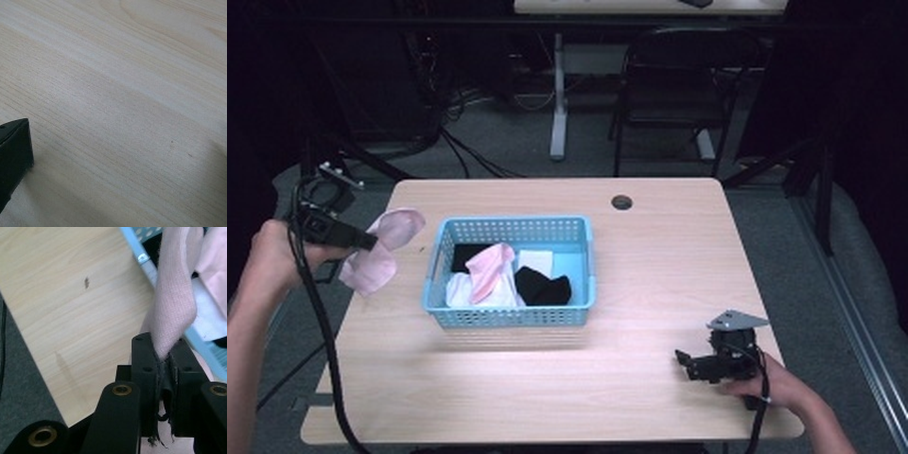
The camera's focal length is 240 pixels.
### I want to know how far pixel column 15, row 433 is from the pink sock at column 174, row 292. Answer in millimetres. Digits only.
1018

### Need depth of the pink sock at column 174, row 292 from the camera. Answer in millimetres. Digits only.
91

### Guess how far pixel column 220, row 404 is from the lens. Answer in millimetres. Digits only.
65

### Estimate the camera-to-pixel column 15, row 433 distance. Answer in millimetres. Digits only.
949

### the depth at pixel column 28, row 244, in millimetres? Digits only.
354

